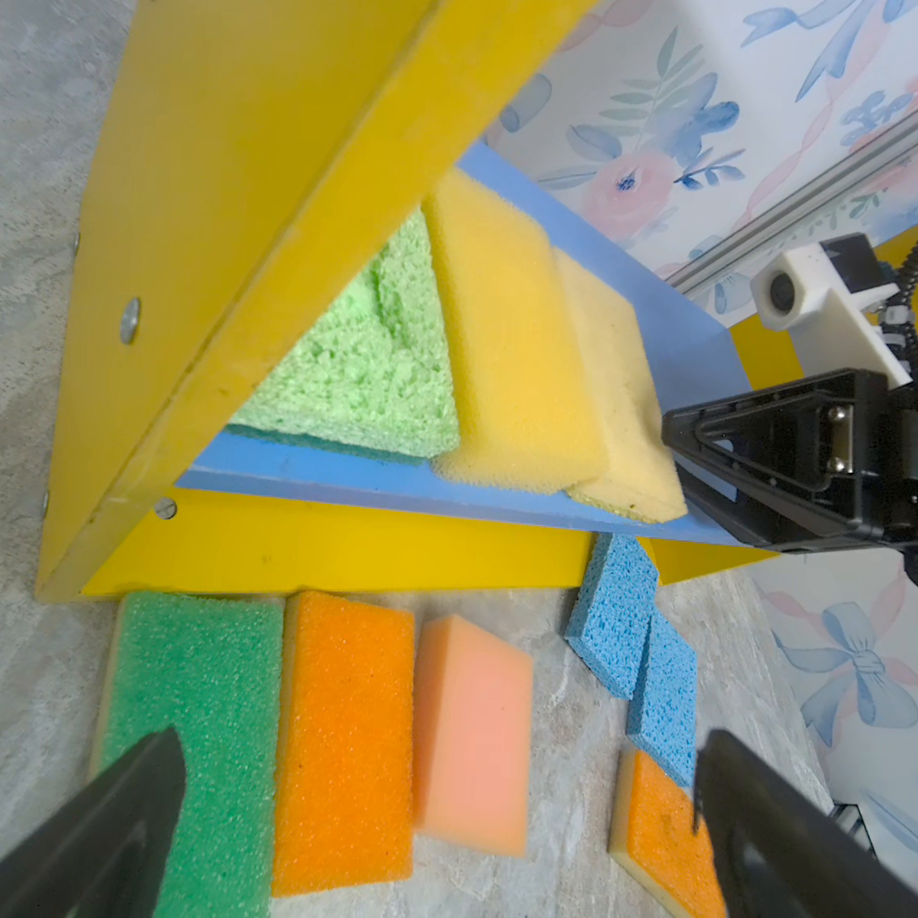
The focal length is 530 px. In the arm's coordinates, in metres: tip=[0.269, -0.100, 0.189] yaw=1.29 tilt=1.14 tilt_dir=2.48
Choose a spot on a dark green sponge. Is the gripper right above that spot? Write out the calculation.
Dark green sponge: pixel (197, 732)
Spot straight below the gripper: (147, 785)
Gap right in the image ≈ 0.010 m
Gap up in the image ≈ 0.017 m
Image right, in the arm's axes = (cos(yaw), sin(yaw)) = (cos(1.29), sin(1.29)) = (0.277, 0.961)
Image up, in the arm's axes = (-sin(yaw), cos(yaw)) = (-0.961, 0.277)
Move = gap right * image right + gap up * image up = 0.010 * (0.277, 0.961) + 0.017 * (-0.961, 0.277) = (-0.014, 0.014) m
Goal = tip + move = (0.269, -0.100) + (-0.014, 0.014) = (0.255, -0.086) m
Distance to move = sqrt((-0.014)^2 + 0.014^2) = 0.01980 m
Lined up (within 0.02 m)? 0.01980 < 0.02, so yes
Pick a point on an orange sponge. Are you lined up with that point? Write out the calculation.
Orange sponge: pixel (345, 740)
Spot straight below the gripper: (147, 785)
Gap right in the image ≈ 0.078 m
Gap up in the image ≈ 0.017 m
Image right, in the arm's axes = (cos(yaw), sin(yaw)) = (cos(1.29), sin(1.29)) = (0.277, 0.961)
Image up, in the arm's axes = (-sin(yaw), cos(yaw)) = (-0.961, 0.277)
Move = gap right * image right + gap up * image up = 0.078 * (0.277, 0.961) + 0.017 * (-0.961, 0.277) = (0.005, 0.080) m
Goal = tip + move = (0.269, -0.100) + (0.005, 0.080) = (0.274, -0.020) m
Distance to move = sqrt(0.005^2 + 0.080^2) = 0.080 m
Lined up (within 0.02 m)? 0.080 >= 0.02, so no
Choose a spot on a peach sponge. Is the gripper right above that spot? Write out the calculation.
Peach sponge: pixel (472, 732)
Spot straight below the gripper: (147, 785)
Gap right in the image ≈ 0.154 m
Gap up in the image ≈ 0.023 m
Image right, in the arm's axes = (cos(yaw), sin(yaw)) = (cos(1.29), sin(1.29)) = (0.277, 0.961)
Image up, in the arm's axes = (-sin(yaw), cos(yaw)) = (-0.961, 0.277)
Move = gap right * image right + gap up * image up = 0.154 * (0.277, 0.961) + 0.023 * (-0.961, 0.277) = (0.021, 0.154) m
Goal = tip + move = (0.269, -0.100) + (0.021, 0.154) = (0.290, 0.054) m
Distance to move = sqrt(0.021^2 + 0.154^2) = 0.155 m
Lined up (within 0.02 m)? 0.155 >= 0.02, so no
